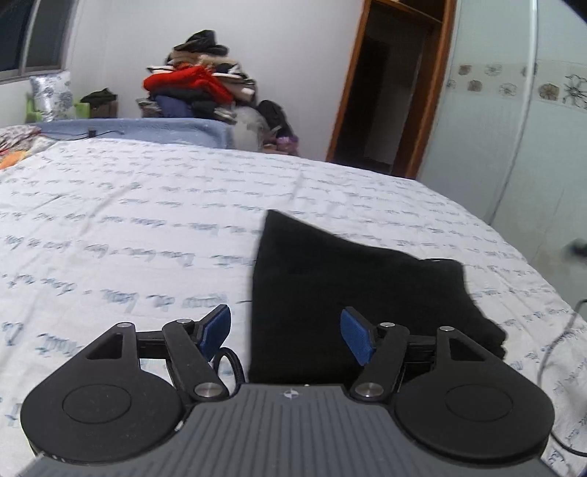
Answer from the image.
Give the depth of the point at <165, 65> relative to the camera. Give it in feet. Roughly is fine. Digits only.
6
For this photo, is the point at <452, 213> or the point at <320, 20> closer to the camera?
point at <452, 213>
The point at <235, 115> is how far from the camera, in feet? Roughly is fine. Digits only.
6
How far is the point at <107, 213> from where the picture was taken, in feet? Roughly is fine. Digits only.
1
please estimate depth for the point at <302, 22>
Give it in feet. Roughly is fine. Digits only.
6
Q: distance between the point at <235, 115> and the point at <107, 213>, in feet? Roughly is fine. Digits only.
6
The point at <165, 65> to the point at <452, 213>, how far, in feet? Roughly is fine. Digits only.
8
